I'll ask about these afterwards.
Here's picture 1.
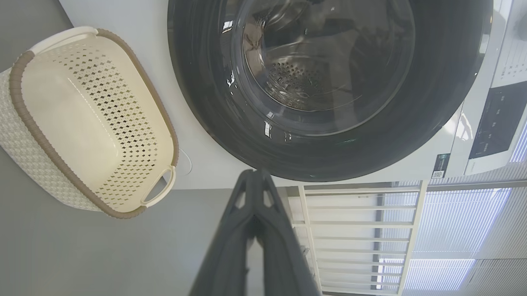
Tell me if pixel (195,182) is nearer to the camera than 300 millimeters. no
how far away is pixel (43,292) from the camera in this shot 358 millimeters or so.
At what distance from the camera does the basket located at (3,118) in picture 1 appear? 270 millimeters or so.
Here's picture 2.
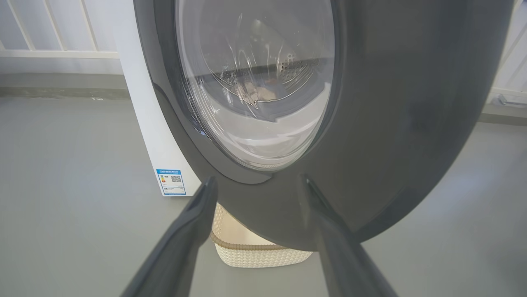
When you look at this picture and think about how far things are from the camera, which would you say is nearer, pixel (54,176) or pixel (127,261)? The closer one is pixel (127,261).
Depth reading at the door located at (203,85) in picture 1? It's roughly 394 millimeters from the lens.
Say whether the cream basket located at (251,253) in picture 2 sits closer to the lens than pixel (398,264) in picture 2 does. yes
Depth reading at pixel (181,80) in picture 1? Maybe 396 millimeters.
